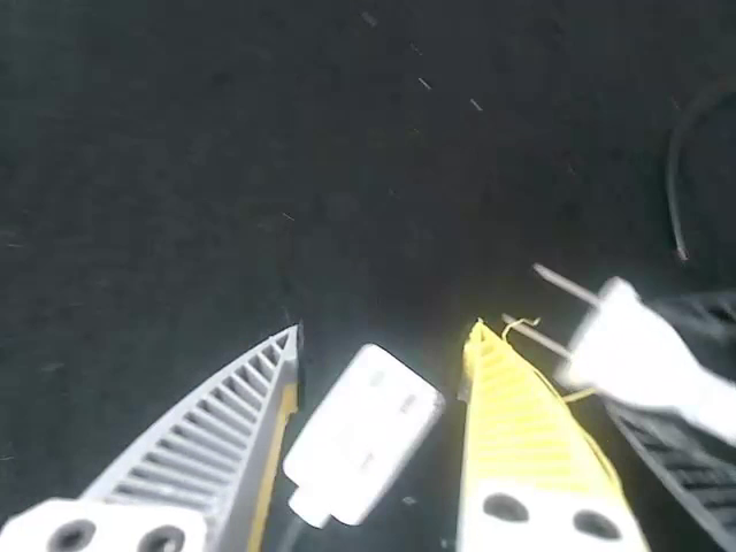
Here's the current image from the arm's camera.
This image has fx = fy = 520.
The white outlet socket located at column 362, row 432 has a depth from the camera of 16.2cm.
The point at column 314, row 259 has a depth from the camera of 20.2cm.
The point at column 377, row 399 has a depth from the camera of 16.4cm.
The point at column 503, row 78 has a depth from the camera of 23.0cm.
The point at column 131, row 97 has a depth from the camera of 22.9cm.
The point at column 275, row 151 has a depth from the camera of 21.9cm.
